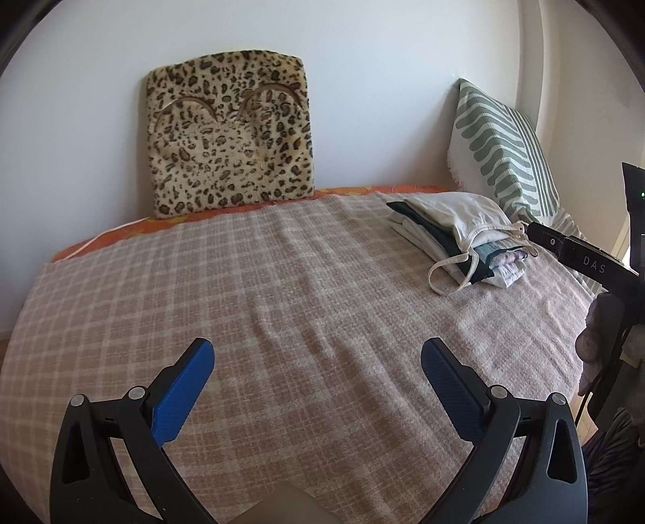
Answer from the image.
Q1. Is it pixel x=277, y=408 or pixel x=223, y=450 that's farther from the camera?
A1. Pixel x=277, y=408.

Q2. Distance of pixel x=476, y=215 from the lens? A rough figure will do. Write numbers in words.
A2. Thirty-eight centimetres.

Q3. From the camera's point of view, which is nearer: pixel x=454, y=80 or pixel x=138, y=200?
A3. Pixel x=138, y=200.

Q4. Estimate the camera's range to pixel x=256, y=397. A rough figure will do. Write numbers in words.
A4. Twenty centimetres.

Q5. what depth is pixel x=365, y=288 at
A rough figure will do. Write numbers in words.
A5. Thirty-one centimetres.

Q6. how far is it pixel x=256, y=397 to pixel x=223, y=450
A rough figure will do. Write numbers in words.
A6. Six centimetres.

